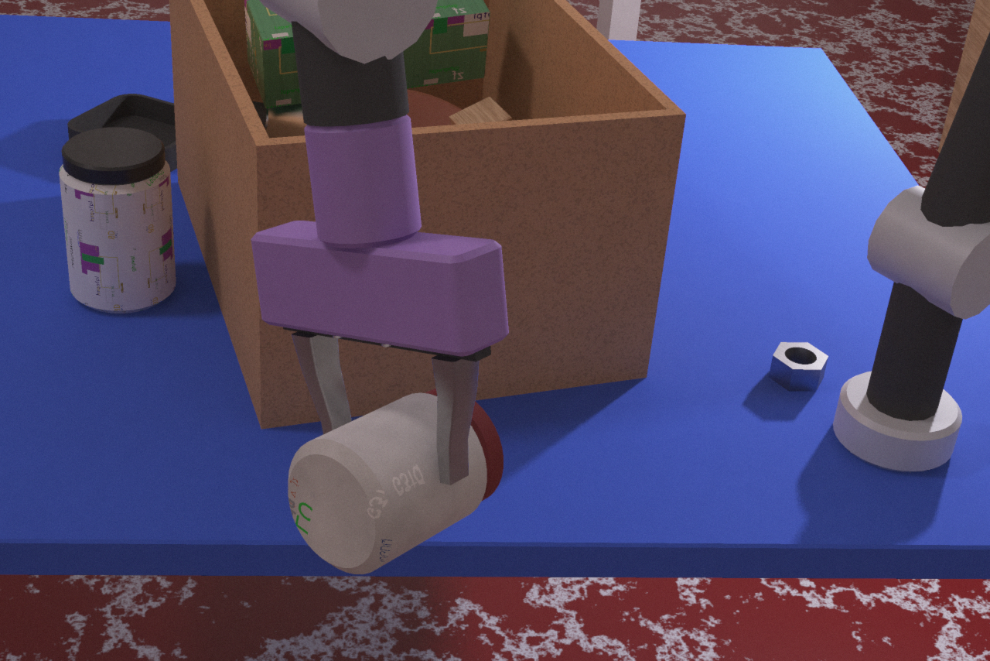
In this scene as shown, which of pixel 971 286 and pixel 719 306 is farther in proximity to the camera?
pixel 719 306

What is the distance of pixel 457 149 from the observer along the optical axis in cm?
96.9

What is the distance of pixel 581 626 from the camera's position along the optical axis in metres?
1.861

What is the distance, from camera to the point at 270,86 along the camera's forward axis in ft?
3.932

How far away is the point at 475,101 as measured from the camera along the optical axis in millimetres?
1398

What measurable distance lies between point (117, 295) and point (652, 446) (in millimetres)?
432

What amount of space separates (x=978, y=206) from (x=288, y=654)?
3.643ft

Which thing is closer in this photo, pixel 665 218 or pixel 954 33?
pixel 665 218

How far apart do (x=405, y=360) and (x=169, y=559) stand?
0.221 m

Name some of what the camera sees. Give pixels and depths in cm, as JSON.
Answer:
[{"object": "nut", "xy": [798, 366], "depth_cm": 111.9}]

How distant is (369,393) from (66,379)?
8.88 inches

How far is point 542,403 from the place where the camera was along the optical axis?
3.570ft

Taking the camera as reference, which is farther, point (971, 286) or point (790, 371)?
point (790, 371)

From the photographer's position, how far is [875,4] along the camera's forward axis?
4.056 m

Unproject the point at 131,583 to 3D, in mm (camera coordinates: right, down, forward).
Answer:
(-465, 325, 1869)

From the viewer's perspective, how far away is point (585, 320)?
107.9 cm

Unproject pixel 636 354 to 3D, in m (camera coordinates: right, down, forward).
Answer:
(0.108, 0.018, 1.113)

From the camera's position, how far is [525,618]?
6.120 ft
